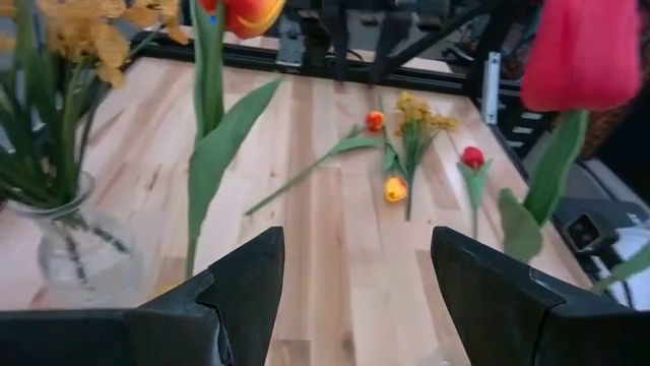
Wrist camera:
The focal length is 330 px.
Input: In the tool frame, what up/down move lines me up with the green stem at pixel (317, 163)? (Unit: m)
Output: down by 0.086
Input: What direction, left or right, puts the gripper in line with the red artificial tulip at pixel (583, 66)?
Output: right
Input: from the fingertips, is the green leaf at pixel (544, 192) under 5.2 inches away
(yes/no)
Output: yes
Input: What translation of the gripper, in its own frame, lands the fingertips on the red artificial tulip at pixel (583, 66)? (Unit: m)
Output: right by 0.072, then up by 0.056, then forward by 0.015
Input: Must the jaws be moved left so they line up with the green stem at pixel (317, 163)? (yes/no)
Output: yes
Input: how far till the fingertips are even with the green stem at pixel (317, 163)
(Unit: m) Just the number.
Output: 0.397
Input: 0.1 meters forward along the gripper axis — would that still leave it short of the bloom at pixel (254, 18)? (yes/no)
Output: no
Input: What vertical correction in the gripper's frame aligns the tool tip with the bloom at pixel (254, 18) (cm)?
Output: up by 7.4
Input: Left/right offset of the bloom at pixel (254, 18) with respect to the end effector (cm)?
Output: left by 4.1
